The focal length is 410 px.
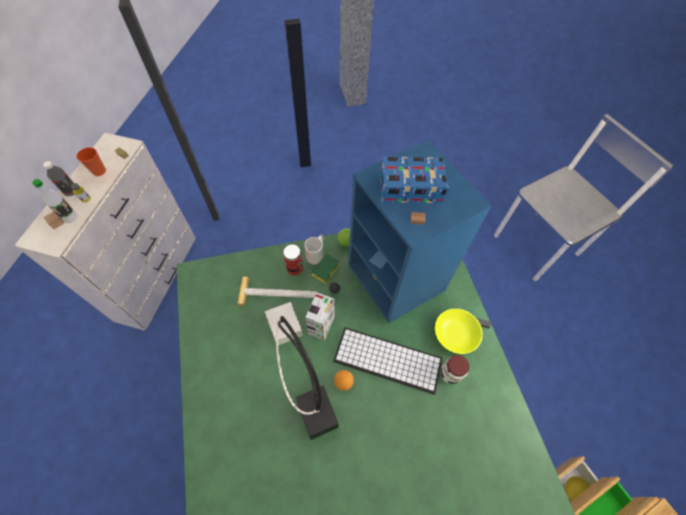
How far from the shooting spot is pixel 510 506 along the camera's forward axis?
1.200 meters

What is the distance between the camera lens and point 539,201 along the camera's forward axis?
2329 mm

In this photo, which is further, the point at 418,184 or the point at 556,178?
the point at 556,178

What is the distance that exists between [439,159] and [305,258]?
714mm

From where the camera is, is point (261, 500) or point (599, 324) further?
point (599, 324)

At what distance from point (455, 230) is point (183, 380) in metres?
1.011

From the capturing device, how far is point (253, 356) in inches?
55.57

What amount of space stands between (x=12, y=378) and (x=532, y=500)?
259.6 cm

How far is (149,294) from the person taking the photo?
232.3 cm

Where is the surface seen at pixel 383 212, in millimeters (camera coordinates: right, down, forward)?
(109, -120, 1081)

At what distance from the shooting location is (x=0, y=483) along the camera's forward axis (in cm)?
198.3

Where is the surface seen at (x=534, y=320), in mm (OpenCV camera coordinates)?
(1159, 381, 2454)

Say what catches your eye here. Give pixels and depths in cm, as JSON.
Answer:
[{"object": "hammer", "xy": [269, 293], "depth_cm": 150.8}, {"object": "bowl", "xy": [459, 330], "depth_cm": 146.6}, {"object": "jar", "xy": [454, 369], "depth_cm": 129.4}]

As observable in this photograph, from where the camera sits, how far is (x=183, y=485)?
1992 millimetres

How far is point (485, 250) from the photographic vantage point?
2.698m

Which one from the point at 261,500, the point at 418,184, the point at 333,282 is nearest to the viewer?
the point at 418,184

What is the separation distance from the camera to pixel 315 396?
1.220 meters

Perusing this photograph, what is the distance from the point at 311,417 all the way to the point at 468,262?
5.729ft
